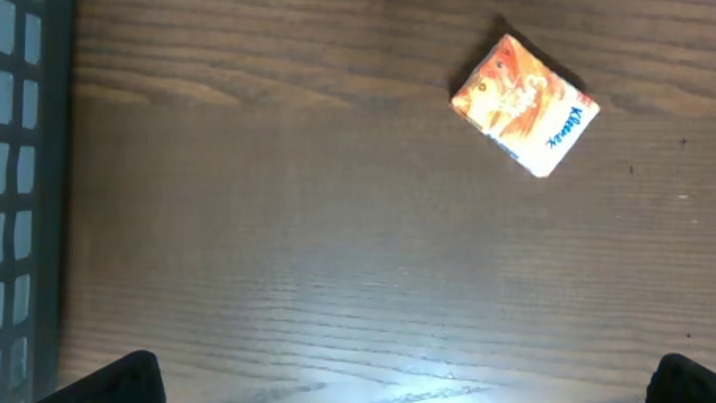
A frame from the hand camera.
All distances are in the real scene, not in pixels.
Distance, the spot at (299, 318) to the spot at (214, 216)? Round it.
Close to 9 cm.
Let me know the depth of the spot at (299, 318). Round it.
About 34 cm from the camera.
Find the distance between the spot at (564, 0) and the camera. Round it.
The camera is 32 cm from the spot at (564, 0).
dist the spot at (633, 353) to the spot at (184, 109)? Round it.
Somewhere around 34 cm.
